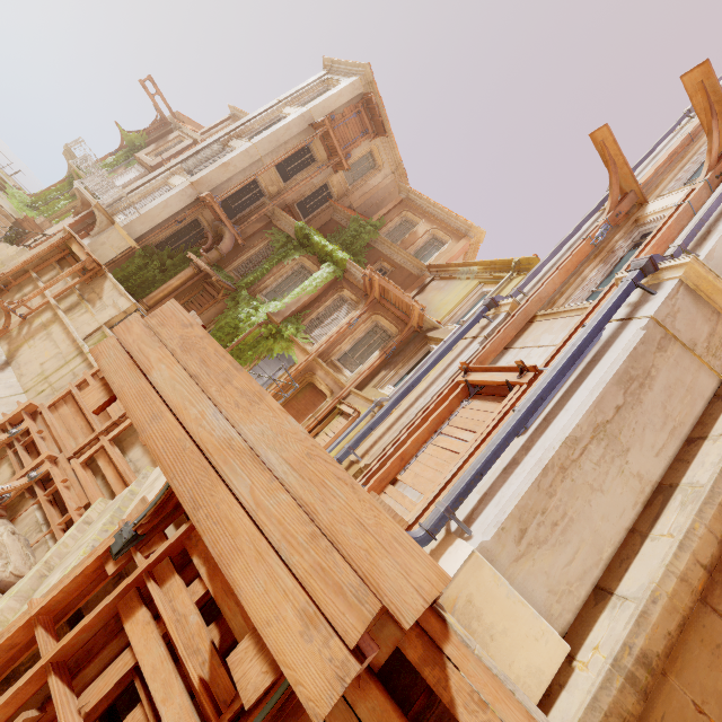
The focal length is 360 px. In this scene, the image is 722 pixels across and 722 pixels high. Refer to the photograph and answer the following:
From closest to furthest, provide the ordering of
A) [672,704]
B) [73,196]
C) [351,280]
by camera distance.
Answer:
[672,704], [351,280], [73,196]

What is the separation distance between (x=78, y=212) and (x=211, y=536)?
72.0ft

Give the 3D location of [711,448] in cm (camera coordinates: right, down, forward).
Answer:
(349, 87, 360)

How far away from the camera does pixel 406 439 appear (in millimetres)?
5574

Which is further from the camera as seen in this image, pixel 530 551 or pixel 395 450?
pixel 395 450

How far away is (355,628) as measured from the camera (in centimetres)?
124

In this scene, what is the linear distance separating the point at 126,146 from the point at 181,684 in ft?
119

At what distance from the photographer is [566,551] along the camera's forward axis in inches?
127

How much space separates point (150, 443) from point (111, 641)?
2.11 meters

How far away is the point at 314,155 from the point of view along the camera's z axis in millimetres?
21016

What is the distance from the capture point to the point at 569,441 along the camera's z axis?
351 centimetres

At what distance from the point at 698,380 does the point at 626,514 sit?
176 cm

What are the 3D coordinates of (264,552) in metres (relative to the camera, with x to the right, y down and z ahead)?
(-0.38, 0.76, 1.43)

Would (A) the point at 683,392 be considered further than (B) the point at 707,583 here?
Yes

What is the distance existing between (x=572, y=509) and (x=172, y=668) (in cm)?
344

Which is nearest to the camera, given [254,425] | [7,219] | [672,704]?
[254,425]

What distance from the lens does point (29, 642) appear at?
2.83 metres

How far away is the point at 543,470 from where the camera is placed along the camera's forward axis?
11.2 feet

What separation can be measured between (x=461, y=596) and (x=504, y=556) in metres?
0.51

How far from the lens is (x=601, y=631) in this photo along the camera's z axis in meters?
3.03

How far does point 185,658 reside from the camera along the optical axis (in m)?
2.44

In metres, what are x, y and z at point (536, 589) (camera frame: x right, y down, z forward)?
(1.51, 1.97, 3.11)
